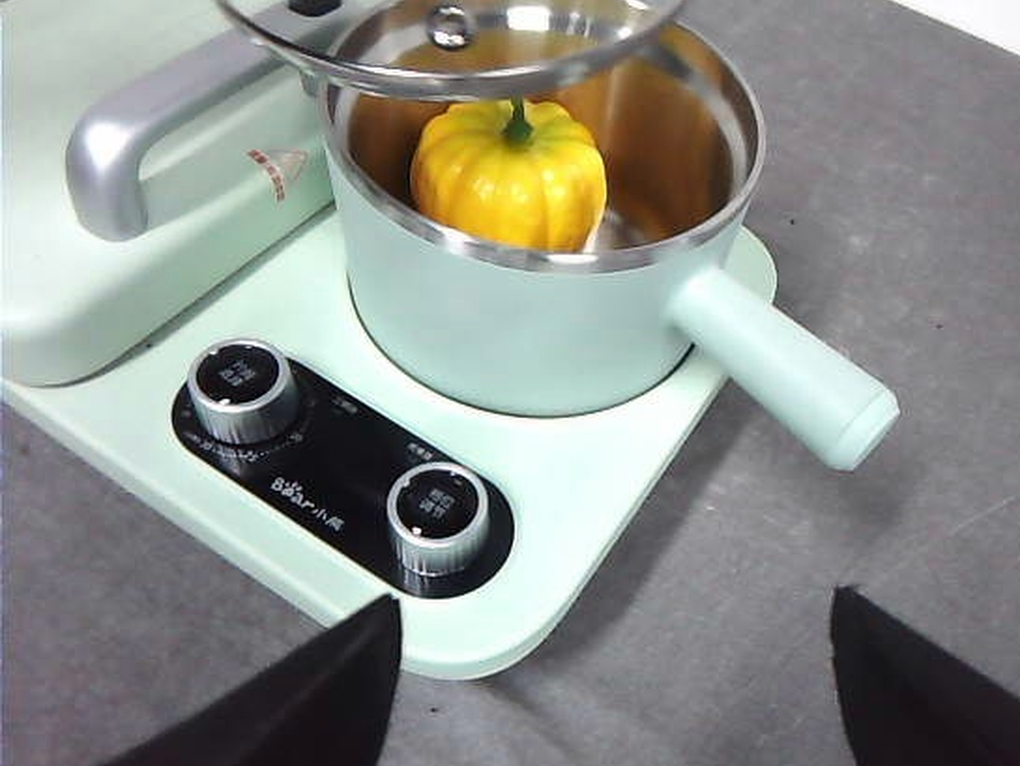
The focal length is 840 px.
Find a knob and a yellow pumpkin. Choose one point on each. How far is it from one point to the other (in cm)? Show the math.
Knob: at (244, 390), depth ≈ 28.9 cm
Yellow pumpkin: at (506, 171), depth ≈ 32.9 cm
Gap in the image plane ≈ 12.1 cm
Depth gap = 32.9 - 28.9 = 4.0 cm
Straight-line distance = √(gap in the image plane² + depth gap²) = √(12.1² + 4.0²) = 12.7 cm
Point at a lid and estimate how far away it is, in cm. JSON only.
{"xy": [438, 36], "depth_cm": 33.6}
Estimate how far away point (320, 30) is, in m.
0.330
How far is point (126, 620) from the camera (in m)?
0.313
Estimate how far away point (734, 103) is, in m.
0.320
